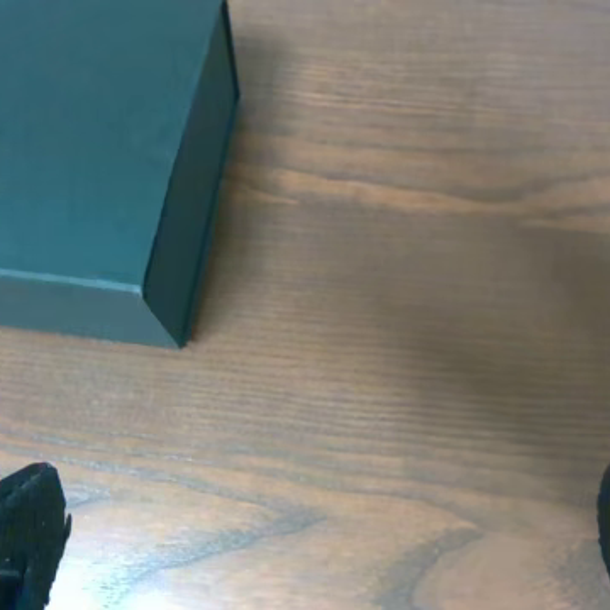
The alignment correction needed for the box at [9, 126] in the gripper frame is 14.3 centimetres left and 4.1 centimetres up.
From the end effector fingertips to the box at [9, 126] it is 23.7 centimetres.
